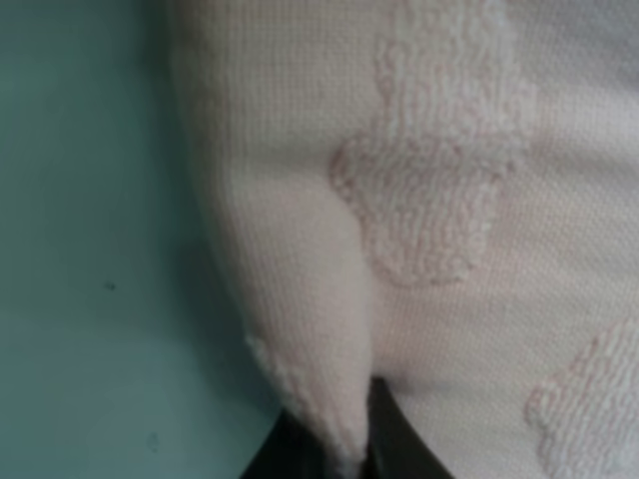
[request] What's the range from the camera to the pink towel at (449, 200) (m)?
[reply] 0.096 metres
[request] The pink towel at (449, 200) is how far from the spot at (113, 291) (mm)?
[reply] 62 millimetres
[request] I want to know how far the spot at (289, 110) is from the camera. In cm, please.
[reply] 9.0 centimetres
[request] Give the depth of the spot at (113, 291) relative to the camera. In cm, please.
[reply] 11.2 centimetres
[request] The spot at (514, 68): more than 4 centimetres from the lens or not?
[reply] yes
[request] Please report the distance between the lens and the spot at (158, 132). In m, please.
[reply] 0.101 metres
